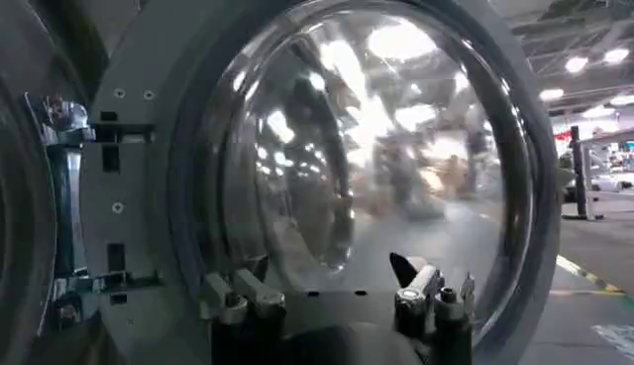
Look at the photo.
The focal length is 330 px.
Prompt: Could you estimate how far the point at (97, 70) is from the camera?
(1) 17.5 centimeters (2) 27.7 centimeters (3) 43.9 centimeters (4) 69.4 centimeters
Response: 2

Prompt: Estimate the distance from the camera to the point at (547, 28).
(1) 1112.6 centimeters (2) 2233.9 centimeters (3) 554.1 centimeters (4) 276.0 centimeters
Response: 3

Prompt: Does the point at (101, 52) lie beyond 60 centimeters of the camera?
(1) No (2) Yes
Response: 1

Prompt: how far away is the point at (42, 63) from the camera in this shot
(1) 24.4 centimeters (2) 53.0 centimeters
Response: 1

